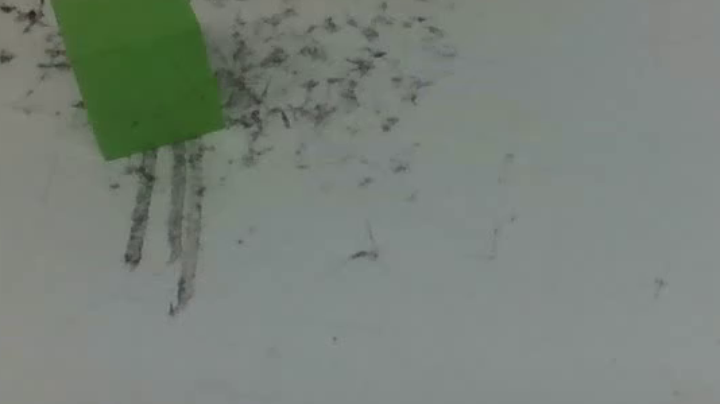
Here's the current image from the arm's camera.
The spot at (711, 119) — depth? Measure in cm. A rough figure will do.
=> About 34 cm.
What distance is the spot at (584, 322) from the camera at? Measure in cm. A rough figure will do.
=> About 29 cm.
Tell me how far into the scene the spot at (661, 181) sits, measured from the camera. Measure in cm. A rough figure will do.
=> About 32 cm.
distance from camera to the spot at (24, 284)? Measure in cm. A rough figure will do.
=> About 31 cm.
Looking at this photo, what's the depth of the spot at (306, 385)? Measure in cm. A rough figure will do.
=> About 28 cm.
